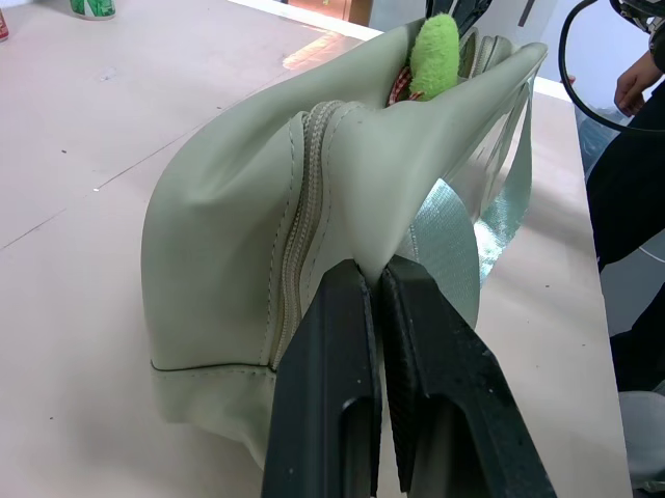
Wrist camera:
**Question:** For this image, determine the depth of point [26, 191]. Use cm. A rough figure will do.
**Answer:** 29cm

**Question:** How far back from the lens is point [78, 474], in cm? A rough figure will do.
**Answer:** 17cm

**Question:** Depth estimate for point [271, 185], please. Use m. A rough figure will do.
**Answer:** 0.11m

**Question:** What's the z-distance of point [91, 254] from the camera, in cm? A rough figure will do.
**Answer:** 26cm

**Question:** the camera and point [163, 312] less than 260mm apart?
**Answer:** Yes

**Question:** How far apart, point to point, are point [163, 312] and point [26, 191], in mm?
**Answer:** 247mm

